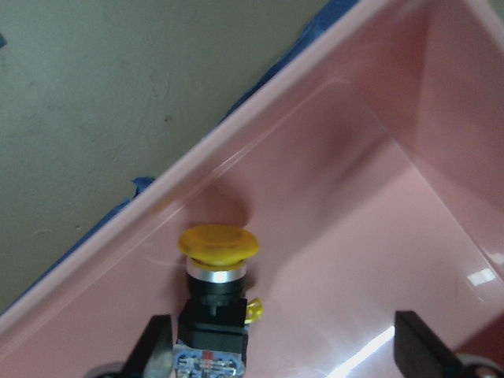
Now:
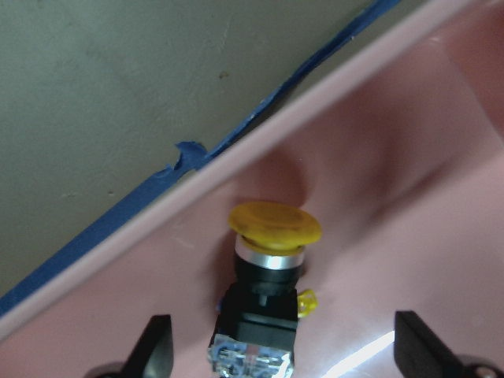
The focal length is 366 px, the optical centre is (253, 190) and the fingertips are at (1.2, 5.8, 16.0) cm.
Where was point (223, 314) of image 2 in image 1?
[179, 326]
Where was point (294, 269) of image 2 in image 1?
[238, 281]
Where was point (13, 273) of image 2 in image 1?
out of view
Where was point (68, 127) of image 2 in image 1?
[35, 172]
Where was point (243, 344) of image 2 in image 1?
[199, 351]
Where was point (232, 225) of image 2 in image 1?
[180, 248]
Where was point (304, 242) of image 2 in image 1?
[243, 256]
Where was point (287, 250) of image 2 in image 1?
[229, 264]
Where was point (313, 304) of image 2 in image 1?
[259, 310]
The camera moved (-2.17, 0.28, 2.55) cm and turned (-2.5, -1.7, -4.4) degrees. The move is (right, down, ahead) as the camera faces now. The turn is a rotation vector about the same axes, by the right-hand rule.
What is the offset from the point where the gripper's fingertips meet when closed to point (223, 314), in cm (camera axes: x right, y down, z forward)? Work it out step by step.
In image 1: (179, 326)
Lens distortion: small
Corrected for the turn = (179, 326) rotated by (2.5, 1.7, 4.4) degrees = (182, 302)
Parallax in x = 182 - 223 = -41 px
Pixels from centre = 182 - 253 = -71 px
Depth = (focal length * move right - pixels from centre * move ahead) / parallax = (366 * (-2.17) - (-71) * 2.55) / (-41) = (-794.22 - (-181.05)) / (-41) = -613.17 / (-41) = 15.0 cm
Right of the camera = (x - centre x) * depth / focal length = (223 - 253) * 15.0 / 366 = -1.2 cm
Down from the camera = (y - centre y) * depth / focal length = (314 - 190) * 15.0 / 366 = 5.1 cm
Offset = (right, down, depth) - fingertips = (-1.2, 5.1, 15.0) - (1.2, 5.8, 16.0) = (-2.4, -0.7, -1.0) cm
Between the fingers? maybe
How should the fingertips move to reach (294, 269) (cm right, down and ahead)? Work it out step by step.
In image 1: (238, 281)
Lens distortion: small
Corrected for the turn = (238, 281) rotated by (2.5, 1.7, 4.4) degrees = (243, 263)
Parallax in x = 243 - 294 = -51 px
Pixels from centre = 243 - 253 = -10 px
Depth = (focal length * move right - pixels from centre * move ahead) / parallax = (366 * (-2.17) - (-10) * 2.55) / (-51) = (-794.22 - (-25.5)) / (-51) = -768.72 / (-51) = 15.1 cm
Right of the camera = (x - centre x) * depth / focal length = (294 - 253) * 15.1 / 366 = 1.7 cm
Down from the camera = (y - centre y) * depth / focal length = (269 - 190) * 15.1 / 366 = 3.3 cm
Offset = (right, down, depth) - fingertips = (1.7, 3.3, 15.1) - (1.2, 5.8, 16.0) = (0.5, -2.5, -0.9) cm
Between the fingers? no
